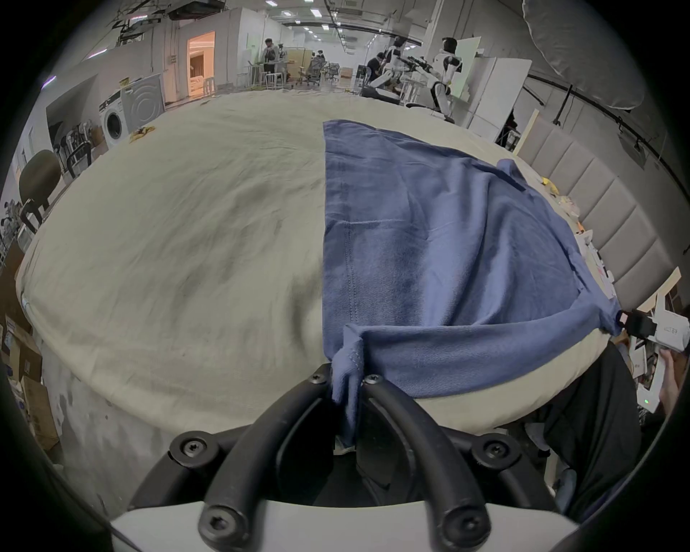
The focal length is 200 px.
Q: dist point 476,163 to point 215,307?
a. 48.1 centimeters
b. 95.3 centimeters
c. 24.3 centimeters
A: a
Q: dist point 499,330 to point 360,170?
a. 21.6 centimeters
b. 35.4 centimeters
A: a
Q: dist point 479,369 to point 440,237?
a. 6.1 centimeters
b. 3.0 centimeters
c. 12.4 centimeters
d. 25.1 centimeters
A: c
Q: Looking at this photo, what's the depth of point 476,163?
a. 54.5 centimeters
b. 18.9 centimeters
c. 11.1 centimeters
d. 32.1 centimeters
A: d
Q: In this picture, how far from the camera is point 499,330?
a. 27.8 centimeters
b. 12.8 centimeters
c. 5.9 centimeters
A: b
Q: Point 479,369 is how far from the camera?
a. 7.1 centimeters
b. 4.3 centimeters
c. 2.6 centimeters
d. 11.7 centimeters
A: d
